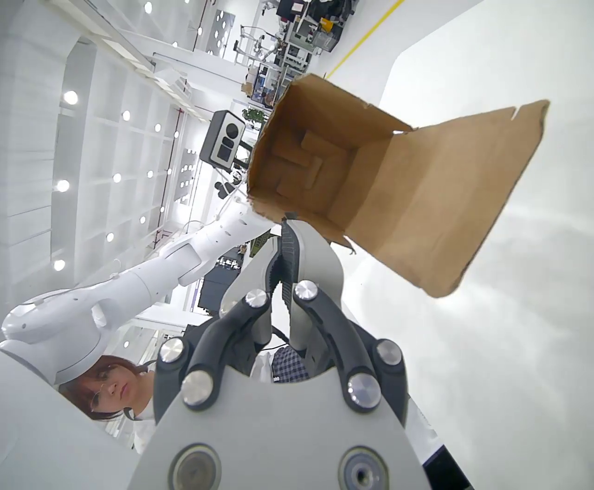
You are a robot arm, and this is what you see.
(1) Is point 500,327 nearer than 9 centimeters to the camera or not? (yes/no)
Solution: No
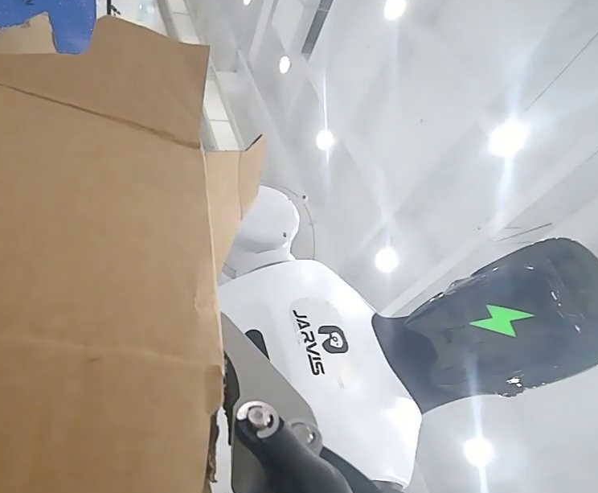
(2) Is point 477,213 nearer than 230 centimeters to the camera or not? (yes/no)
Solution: No
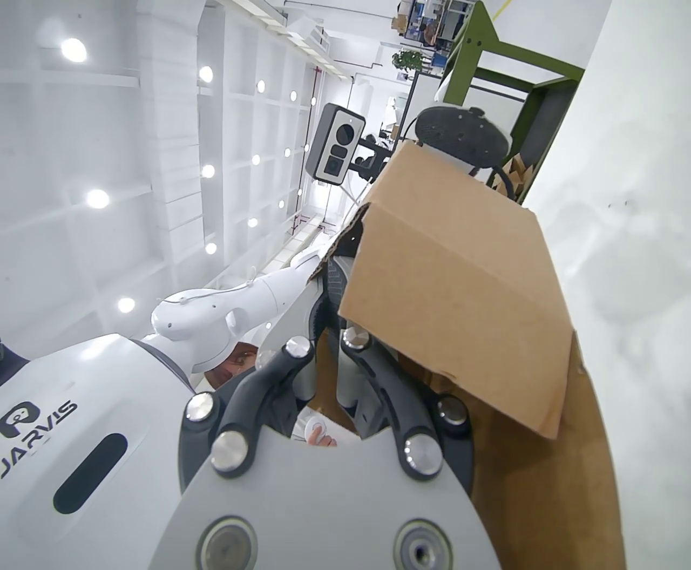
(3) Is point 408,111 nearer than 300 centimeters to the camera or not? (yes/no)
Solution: Yes
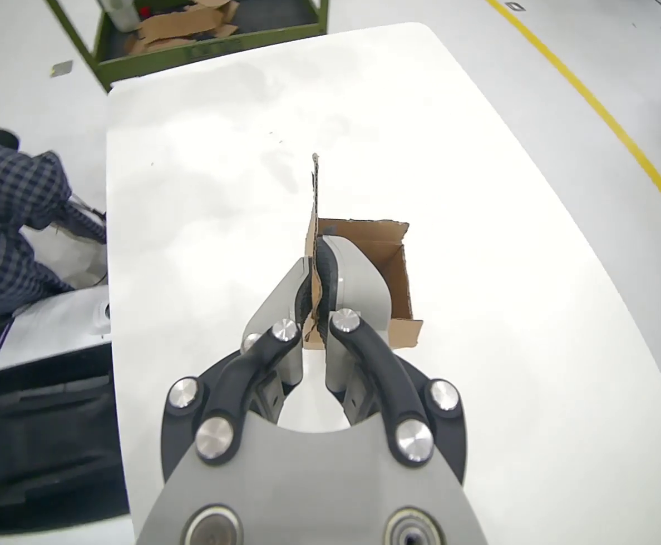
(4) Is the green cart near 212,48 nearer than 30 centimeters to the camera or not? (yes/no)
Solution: No
